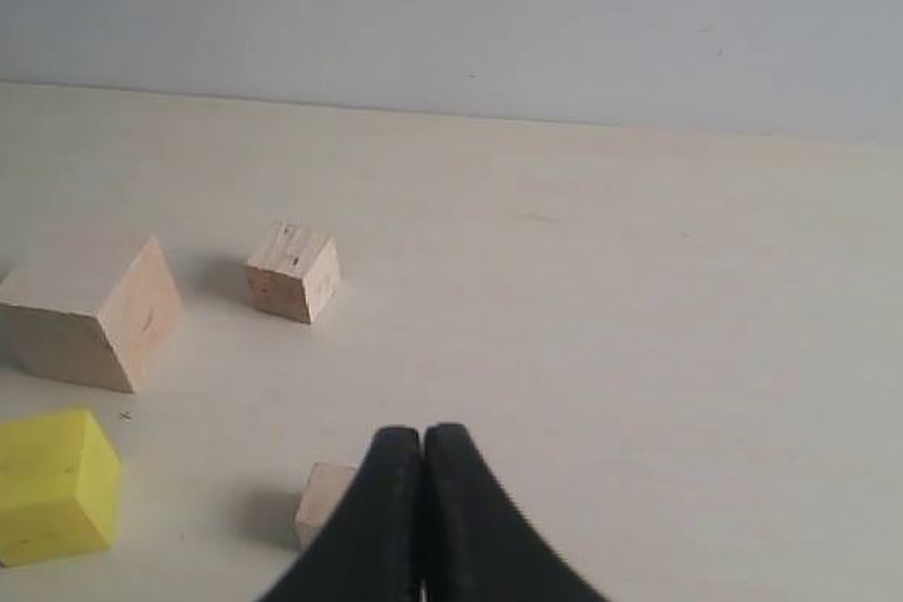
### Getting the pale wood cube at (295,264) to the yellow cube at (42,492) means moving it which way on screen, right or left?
Left.

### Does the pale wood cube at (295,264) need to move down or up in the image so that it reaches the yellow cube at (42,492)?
Down.

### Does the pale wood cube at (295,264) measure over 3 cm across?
Yes.

